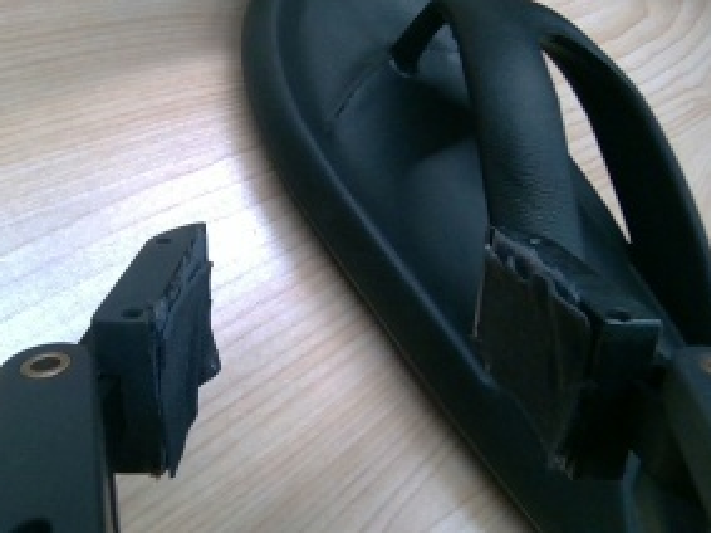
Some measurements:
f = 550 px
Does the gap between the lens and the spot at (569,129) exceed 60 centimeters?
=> No
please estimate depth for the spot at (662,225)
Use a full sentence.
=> The distance from the camera to the spot at (662,225) is 21.1 centimeters.
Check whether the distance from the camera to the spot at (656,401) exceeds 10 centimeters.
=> No
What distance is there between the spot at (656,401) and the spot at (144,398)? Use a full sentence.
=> The spot at (144,398) lies at a distance from the spot at (656,401) of about 6.7 centimeters.
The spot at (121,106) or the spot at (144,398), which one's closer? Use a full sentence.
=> Weighing the spot at (144,398) against the spot at (121,106) for camera distance, the nearer is the spot at (144,398).
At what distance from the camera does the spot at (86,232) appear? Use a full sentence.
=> The spot at (86,232) lies at roughly 14.9 centimeters from the camera.
